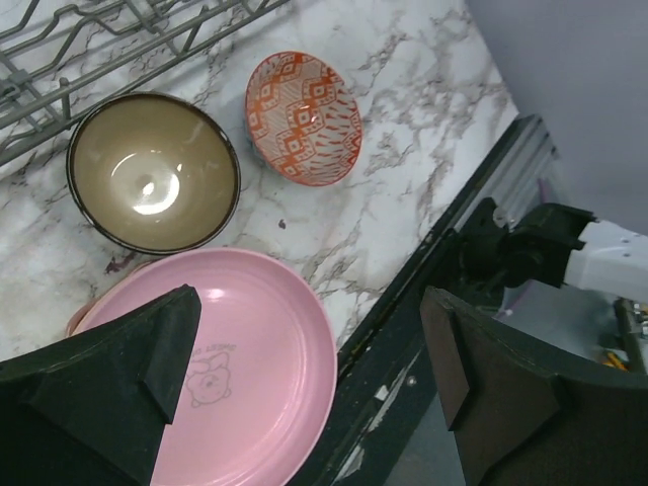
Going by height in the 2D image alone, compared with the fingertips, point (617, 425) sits lower.
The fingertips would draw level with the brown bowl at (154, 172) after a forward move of 16.6 centimetres.
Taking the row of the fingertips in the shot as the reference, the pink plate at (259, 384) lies below it.
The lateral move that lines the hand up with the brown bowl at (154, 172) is 13.1 centimetres to the left.
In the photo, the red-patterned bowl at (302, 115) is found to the left of the gripper.
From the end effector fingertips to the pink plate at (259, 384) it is 19.7 centimetres.
